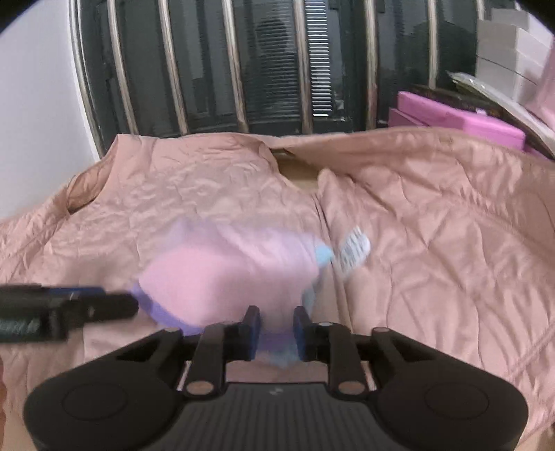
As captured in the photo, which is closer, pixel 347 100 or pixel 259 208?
pixel 259 208

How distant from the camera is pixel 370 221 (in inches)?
10.44

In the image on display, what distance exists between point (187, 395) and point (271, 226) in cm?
23.7

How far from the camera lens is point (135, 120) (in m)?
0.480

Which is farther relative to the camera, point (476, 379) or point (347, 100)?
point (347, 100)

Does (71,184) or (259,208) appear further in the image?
(71,184)

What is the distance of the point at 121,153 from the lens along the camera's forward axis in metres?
0.440

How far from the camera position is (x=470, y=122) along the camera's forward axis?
21.0 centimetres

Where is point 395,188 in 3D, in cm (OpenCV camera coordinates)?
(14.6, -7.7, 28.8)

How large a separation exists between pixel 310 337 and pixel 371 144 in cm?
25.2

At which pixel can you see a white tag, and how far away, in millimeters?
[353, 253], 199 millimeters

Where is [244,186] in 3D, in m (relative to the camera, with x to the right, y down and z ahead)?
(-0.048, -0.093, 0.361)

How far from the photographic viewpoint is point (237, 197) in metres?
0.338

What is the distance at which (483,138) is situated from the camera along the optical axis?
18.5cm

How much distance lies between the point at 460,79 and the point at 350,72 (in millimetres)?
246

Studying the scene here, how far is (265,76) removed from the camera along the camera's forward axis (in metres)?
0.435

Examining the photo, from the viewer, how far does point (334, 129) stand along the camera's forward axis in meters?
0.527

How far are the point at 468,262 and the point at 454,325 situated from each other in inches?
2.64
